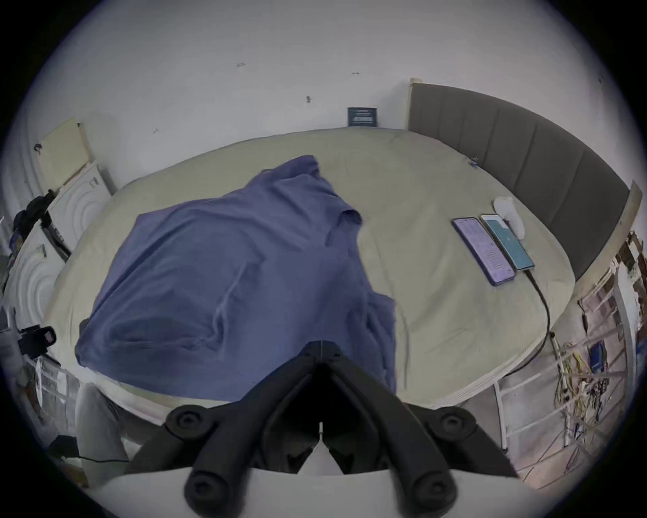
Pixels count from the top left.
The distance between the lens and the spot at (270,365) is 7.5 inches.
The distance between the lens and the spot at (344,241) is 12.1 inches.
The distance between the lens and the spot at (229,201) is 14.9 inches.
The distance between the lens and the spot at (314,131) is 33.3 inches.
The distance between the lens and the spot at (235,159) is 25.1 inches.
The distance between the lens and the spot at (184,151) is 34.0 inches.
